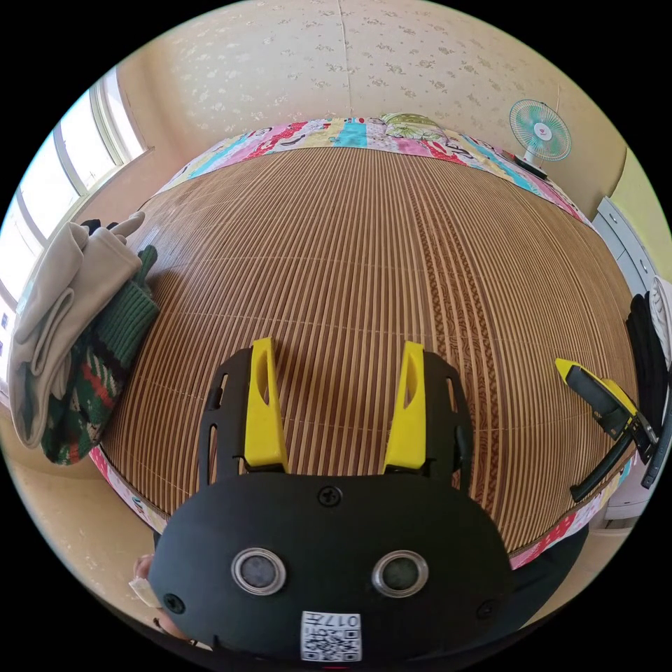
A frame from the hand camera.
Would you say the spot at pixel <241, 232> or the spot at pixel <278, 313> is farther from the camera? The spot at pixel <241, 232>
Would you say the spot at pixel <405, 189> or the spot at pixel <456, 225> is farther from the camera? The spot at pixel <405, 189>
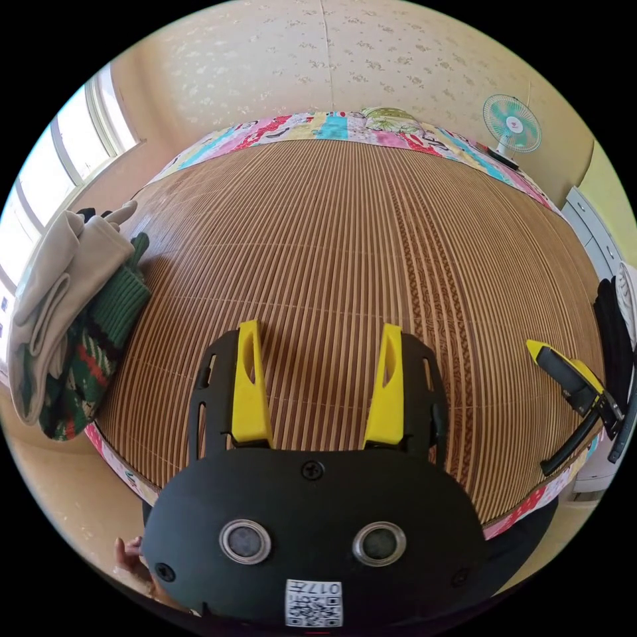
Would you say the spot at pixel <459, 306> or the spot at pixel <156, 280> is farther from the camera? The spot at pixel <156, 280>
